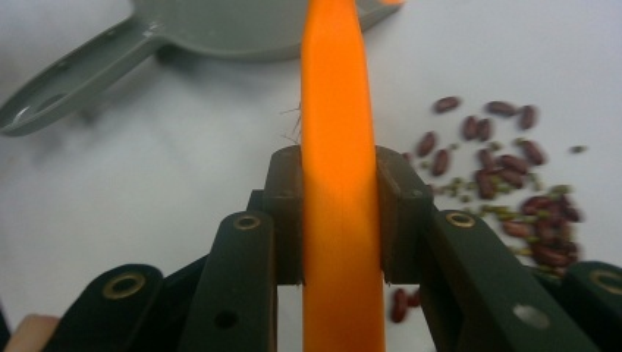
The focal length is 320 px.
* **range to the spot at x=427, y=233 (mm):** 75
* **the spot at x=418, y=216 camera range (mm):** 76
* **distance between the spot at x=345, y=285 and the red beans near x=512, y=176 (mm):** 144
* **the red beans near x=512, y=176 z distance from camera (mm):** 177
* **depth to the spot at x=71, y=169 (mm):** 202
